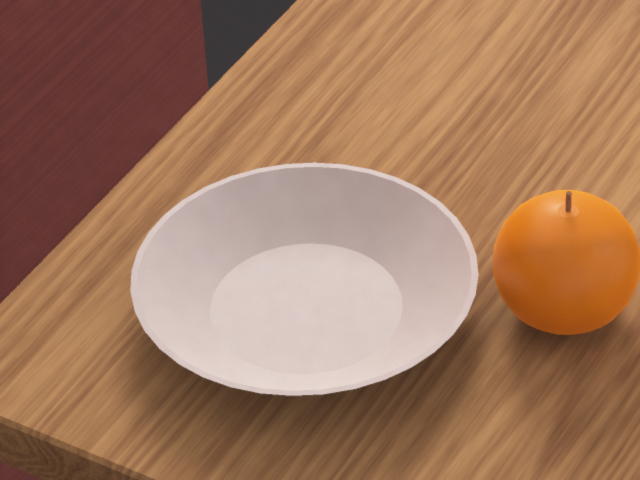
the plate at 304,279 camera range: 110.7cm
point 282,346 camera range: 107.5cm
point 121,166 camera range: 189.3cm
